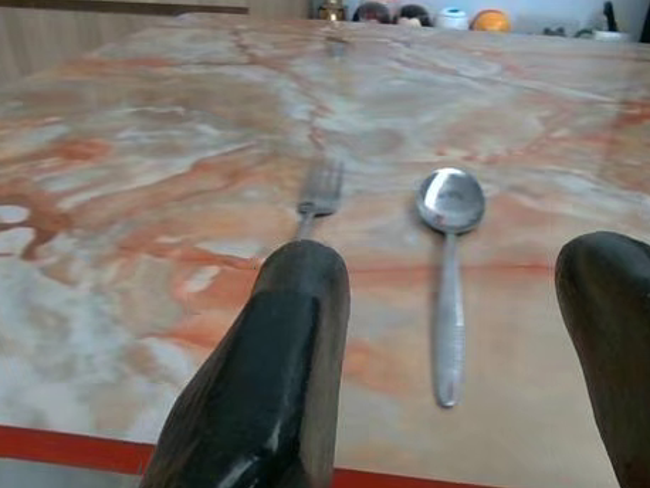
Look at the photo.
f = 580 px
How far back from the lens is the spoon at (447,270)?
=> About 28.9 centimeters
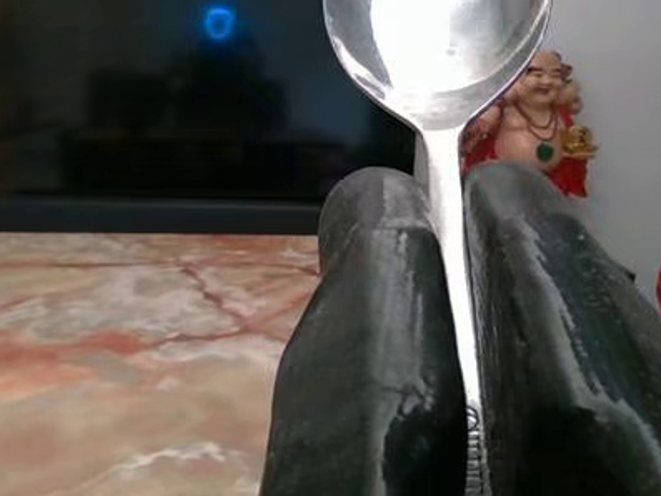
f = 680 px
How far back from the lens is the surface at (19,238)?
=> About 90.4 centimeters
